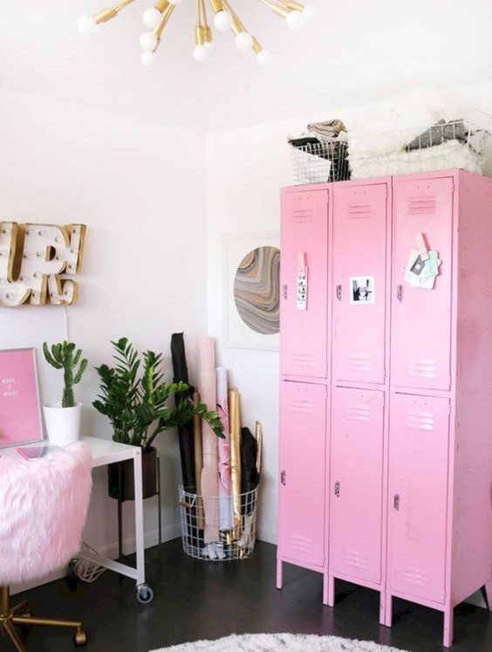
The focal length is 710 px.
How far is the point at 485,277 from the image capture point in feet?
10.3

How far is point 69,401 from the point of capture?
339cm

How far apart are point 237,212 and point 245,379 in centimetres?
102

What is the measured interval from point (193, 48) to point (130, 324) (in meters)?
1.52

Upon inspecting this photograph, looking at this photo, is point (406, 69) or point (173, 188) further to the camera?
point (173, 188)

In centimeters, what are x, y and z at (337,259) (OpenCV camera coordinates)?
(43, -31, 330)

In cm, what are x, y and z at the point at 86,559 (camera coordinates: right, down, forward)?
(-83, 121, 367)

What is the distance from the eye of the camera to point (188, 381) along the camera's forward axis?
4.29 m

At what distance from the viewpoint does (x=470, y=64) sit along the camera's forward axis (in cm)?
323

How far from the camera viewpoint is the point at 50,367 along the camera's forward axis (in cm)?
361

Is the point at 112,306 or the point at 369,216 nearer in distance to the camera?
the point at 369,216

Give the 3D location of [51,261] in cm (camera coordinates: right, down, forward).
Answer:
(-96, -32, 348)

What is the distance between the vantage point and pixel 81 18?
84.0 inches

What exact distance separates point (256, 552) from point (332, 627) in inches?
38.6

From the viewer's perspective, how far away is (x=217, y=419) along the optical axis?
3.86m

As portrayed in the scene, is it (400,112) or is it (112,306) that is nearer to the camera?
(400,112)

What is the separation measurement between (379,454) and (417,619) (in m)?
0.78

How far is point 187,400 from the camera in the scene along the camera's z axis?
151 inches

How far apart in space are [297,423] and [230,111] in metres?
1.88

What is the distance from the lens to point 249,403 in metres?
4.30

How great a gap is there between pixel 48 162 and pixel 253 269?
1321 millimetres
